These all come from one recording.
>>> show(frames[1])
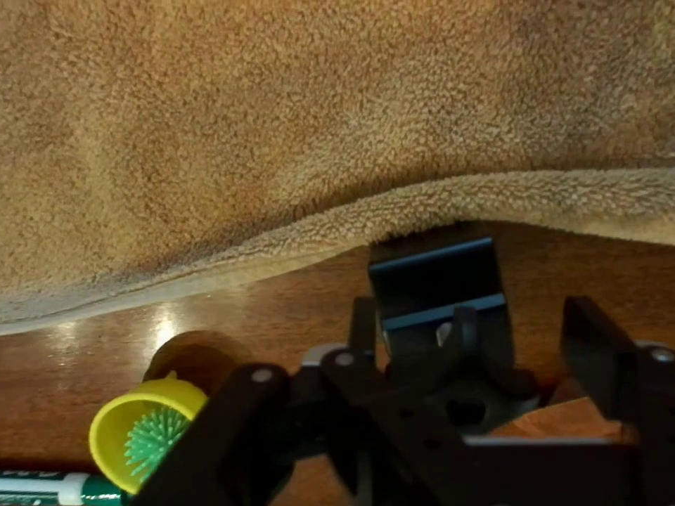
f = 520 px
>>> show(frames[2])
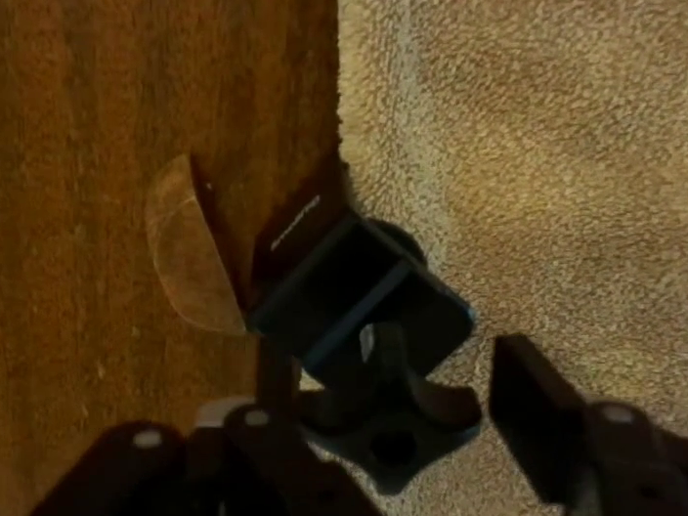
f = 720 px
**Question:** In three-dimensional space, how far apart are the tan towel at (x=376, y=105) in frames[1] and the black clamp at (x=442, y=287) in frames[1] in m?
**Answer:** roughly 0.084 m

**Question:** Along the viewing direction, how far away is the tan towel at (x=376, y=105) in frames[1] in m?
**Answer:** It's about 0.220 m away.

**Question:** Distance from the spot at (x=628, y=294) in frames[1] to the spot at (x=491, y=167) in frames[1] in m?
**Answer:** Roughly 0.095 m in a straight line.

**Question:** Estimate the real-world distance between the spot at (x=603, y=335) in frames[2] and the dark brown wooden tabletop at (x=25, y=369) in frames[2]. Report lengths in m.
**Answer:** It comes to 0.230 m.

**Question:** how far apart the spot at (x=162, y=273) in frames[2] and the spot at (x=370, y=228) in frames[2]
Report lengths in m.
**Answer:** About 0.082 m.

